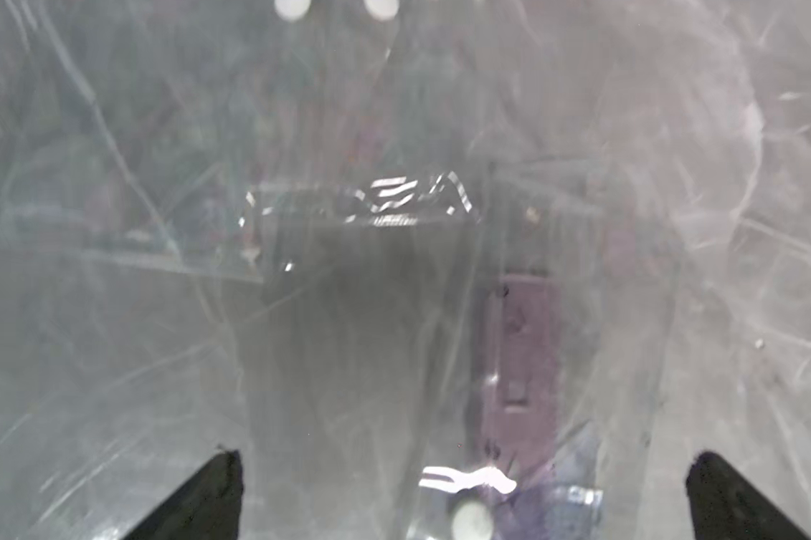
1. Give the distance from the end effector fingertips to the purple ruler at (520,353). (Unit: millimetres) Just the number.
76
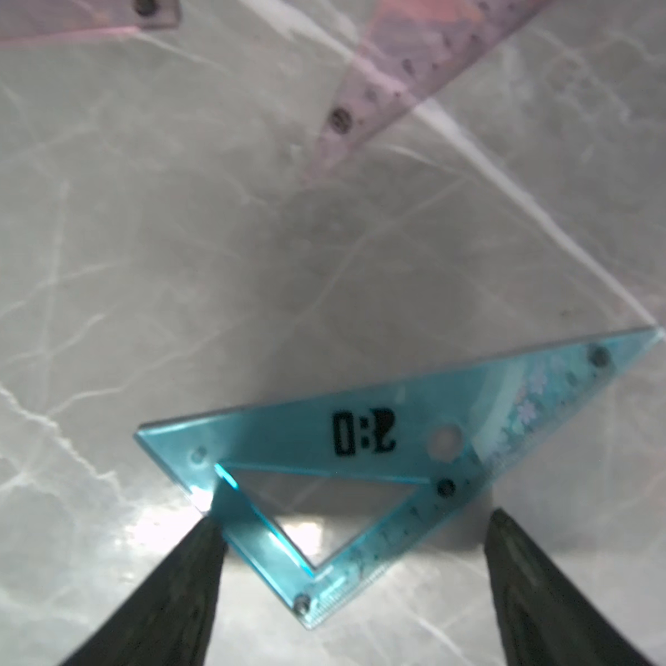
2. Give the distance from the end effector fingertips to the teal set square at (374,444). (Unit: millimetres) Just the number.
23
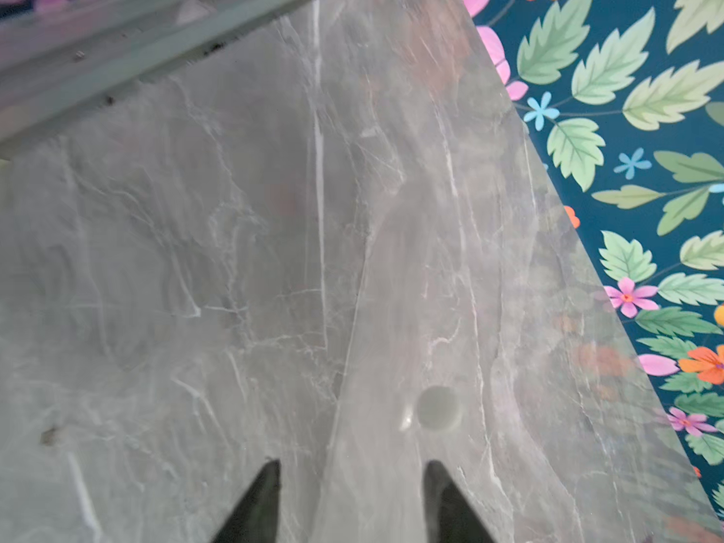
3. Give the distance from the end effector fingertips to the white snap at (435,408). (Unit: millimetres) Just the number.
148
